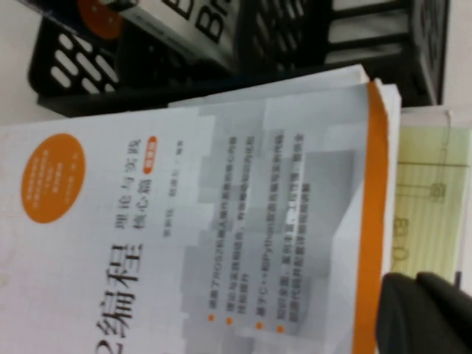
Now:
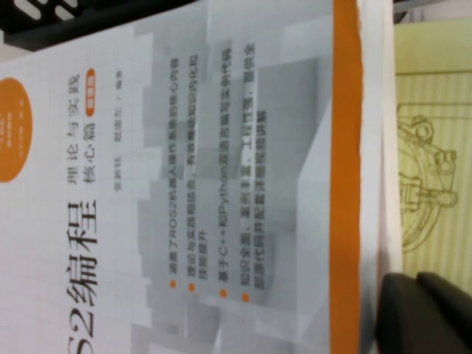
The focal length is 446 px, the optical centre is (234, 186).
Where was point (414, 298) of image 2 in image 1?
on the gripper
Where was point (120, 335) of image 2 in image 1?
out of view
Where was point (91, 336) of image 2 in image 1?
out of view
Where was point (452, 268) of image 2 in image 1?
hidden
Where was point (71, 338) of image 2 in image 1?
out of view
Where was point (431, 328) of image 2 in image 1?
on the gripper
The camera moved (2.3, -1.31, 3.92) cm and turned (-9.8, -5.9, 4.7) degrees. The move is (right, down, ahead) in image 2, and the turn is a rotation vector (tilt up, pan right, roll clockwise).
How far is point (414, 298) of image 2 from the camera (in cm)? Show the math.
In image 1: it moves with the camera, so can't triangulate
Estimated depth ≈ 9.9 cm
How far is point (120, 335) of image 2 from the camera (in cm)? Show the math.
In image 1: out of view, so can't triangulate
Estimated depth ≈ 16.0 cm
